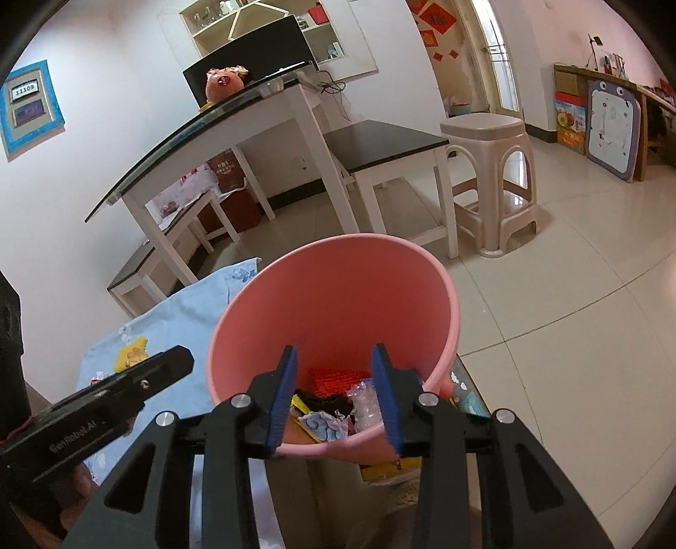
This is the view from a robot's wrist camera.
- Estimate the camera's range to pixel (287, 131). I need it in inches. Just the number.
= 60.1
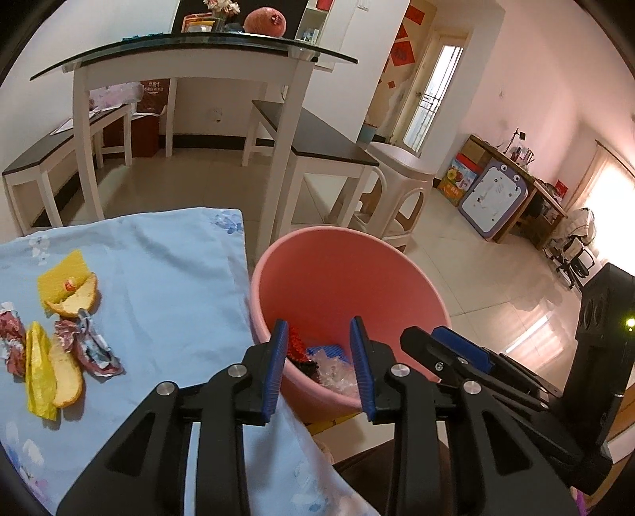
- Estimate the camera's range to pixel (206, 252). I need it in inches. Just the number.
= 9.9
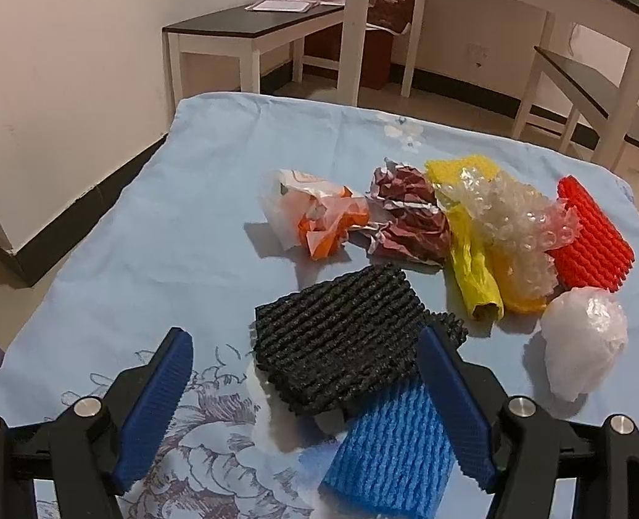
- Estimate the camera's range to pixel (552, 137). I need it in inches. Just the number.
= 60.4
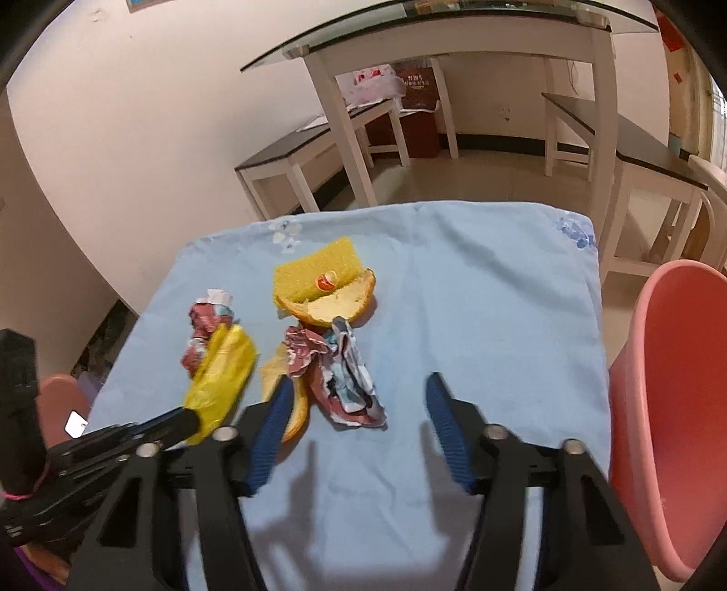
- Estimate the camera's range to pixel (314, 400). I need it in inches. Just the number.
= 6.8
